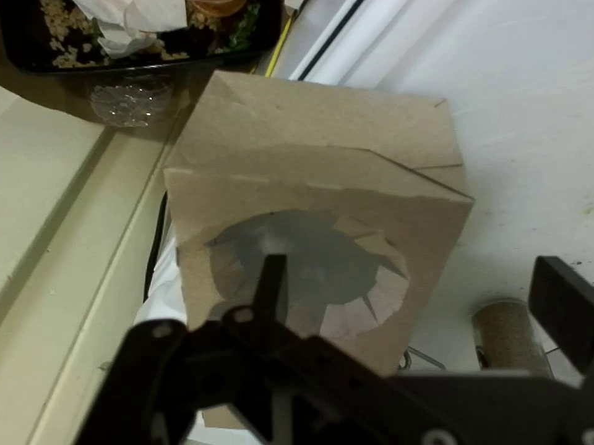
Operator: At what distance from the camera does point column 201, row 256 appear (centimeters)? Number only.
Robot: 18
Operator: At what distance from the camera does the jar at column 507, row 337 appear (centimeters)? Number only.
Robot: 29
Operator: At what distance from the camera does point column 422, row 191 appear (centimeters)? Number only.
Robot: 16
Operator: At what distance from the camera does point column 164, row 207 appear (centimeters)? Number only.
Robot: 50
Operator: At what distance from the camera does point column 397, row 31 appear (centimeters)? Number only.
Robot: 19
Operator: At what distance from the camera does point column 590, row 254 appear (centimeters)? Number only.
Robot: 27
